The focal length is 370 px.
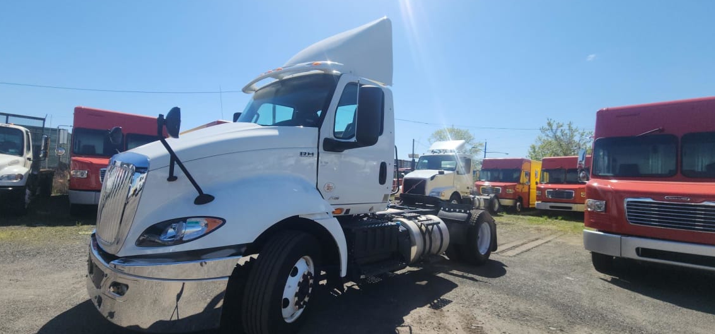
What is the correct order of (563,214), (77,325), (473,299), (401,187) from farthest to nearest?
(563,214) → (401,187) → (473,299) → (77,325)

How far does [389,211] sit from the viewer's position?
6.03 m

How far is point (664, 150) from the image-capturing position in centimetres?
605

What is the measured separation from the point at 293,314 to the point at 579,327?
307cm

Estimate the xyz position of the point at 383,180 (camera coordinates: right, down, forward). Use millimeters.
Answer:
(320, 165, 4706)

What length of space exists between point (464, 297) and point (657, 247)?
2911mm

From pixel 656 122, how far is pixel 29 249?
34.6 ft

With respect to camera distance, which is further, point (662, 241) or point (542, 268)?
point (542, 268)

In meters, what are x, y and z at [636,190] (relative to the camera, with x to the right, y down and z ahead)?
(4.18, 0.35, 5.64)

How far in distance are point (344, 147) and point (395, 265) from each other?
1.68m

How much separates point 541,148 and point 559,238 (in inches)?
1775

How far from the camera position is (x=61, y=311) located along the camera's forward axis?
12.1ft

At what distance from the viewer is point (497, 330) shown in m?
3.84

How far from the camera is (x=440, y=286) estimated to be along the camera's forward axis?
17.4 feet

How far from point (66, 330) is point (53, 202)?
1105 centimetres

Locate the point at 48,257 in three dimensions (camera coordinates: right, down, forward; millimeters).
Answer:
(-4799, 1397, 5746)

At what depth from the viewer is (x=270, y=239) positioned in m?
3.10

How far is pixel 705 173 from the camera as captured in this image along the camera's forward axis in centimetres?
564

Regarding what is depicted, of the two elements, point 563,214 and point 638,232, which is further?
point 563,214

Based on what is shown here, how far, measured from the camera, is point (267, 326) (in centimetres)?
289

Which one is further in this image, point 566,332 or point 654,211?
point 654,211

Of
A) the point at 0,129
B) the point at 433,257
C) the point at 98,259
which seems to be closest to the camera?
the point at 98,259

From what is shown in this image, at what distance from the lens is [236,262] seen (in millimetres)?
2785
